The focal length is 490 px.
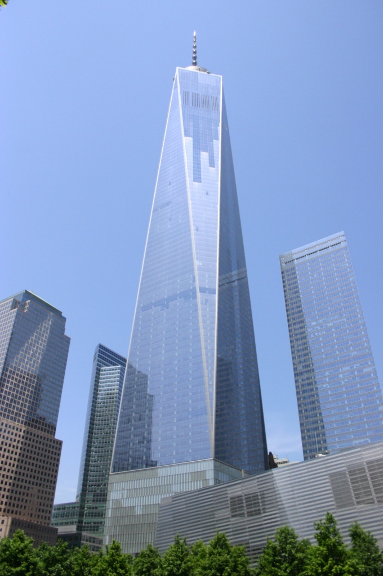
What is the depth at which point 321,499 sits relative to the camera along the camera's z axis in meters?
79.9

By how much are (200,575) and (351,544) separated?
25785mm

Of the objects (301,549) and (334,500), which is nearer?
(301,549)

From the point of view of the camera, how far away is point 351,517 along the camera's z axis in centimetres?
7575

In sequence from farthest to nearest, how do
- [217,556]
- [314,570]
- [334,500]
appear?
[334,500], [217,556], [314,570]

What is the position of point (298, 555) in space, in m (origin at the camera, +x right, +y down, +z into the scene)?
(12.58, 31.41, 57.47)

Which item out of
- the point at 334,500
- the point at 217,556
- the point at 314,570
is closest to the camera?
the point at 314,570

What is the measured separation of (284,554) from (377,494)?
77.6ft

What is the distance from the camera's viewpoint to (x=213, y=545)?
66.4 m

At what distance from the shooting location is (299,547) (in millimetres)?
59062

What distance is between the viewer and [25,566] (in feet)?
249

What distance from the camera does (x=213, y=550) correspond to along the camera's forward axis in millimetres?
65000

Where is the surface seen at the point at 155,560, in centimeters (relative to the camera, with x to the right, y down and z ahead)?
(-519, 3902, 7006)

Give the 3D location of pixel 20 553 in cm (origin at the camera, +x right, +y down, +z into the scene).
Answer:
(-2699, 4194, 7738)

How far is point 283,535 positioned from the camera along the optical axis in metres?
60.0

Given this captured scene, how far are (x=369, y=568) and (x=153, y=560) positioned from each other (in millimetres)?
29477

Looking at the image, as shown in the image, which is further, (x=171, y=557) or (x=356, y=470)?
(x=356, y=470)

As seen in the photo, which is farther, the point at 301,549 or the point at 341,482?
the point at 341,482

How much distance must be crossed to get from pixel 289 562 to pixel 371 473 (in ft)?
84.9

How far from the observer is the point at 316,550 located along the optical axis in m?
54.0

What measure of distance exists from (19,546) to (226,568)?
3567 cm

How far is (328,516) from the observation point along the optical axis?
57719 millimetres

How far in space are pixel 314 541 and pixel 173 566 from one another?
998 inches
